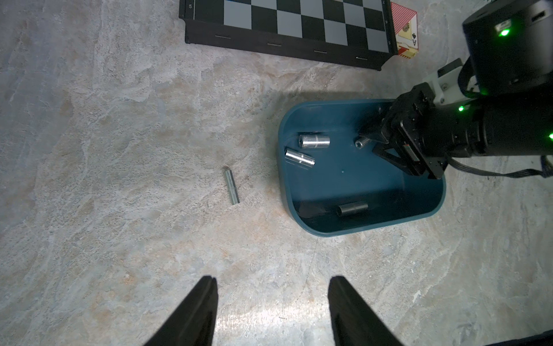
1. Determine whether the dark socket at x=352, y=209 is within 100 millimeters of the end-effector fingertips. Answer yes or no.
no
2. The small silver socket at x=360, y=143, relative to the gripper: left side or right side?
From what I can see, right.
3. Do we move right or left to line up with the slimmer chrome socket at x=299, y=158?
For the slimmer chrome socket at x=299, y=158, it's right.
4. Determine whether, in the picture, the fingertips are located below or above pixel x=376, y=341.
The fingertips appear above pixel x=376, y=341 in the picture.
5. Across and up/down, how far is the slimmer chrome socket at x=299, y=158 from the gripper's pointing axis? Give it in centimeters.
It's 4.0 centimeters to the right and 2.4 centimeters down in the gripper's frame.
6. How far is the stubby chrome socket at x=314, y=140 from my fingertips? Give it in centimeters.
23.7 centimeters, roughly.
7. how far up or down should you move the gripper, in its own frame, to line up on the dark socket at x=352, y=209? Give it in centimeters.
The gripper's vertical error to the dark socket at x=352, y=209, expressed in its own frame, is 8.9 centimeters down.
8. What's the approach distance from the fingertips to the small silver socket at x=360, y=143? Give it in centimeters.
I'd say 25.0 centimeters.
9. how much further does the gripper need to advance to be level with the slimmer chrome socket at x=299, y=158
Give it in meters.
Close to 0.213 meters.
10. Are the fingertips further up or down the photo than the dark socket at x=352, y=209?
The fingertips are further down in the photo.
